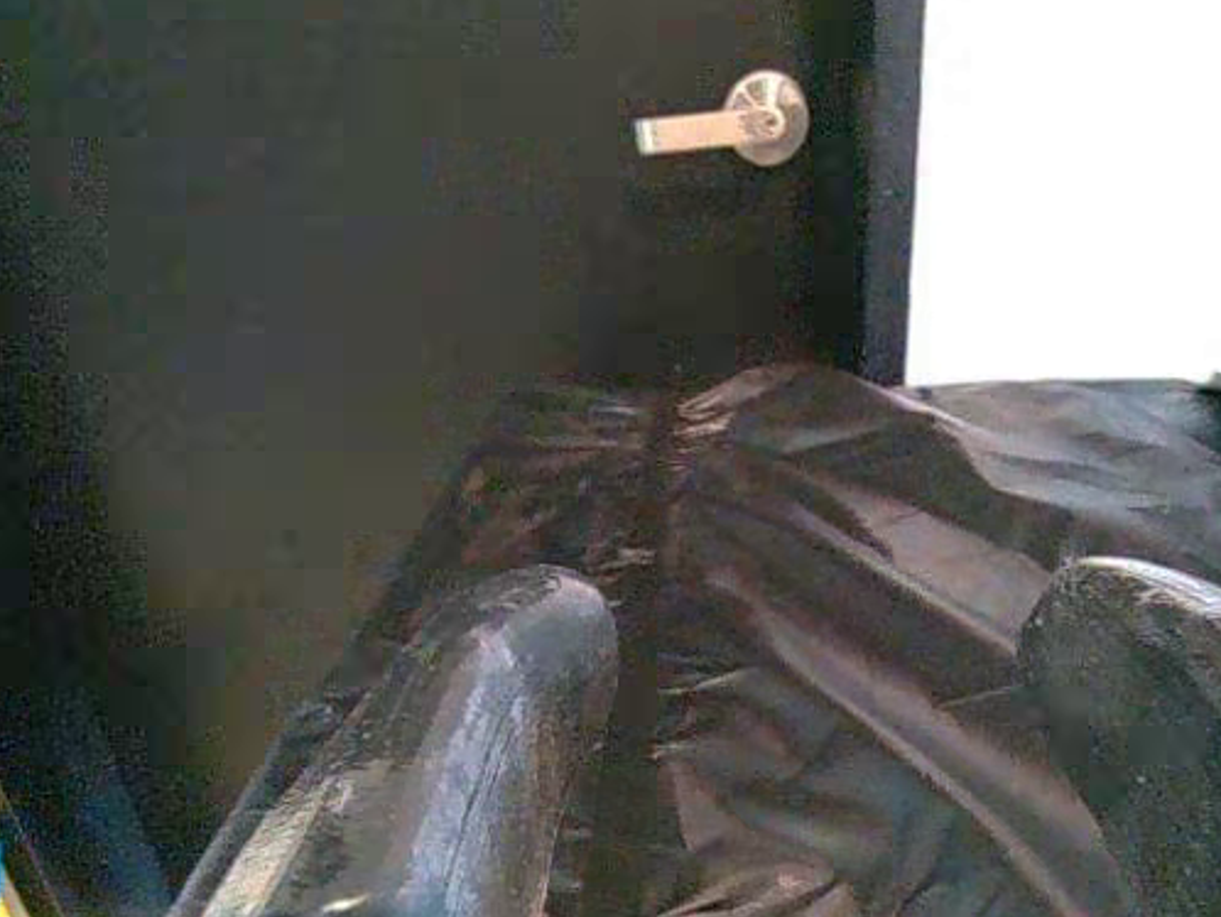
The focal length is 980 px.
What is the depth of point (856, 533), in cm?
44.0
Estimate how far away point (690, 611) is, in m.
0.381
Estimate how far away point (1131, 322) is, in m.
0.715
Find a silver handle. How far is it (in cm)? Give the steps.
Location: (729, 123)
Edges: (638, 117), (807, 117)
Size in pixels = 807 - 638 = 169 px
Physical size: about 13.0 cm
Depth = focal length * physical size / size in pixels = 980 * 13.0 / 169 = 75.4 cm
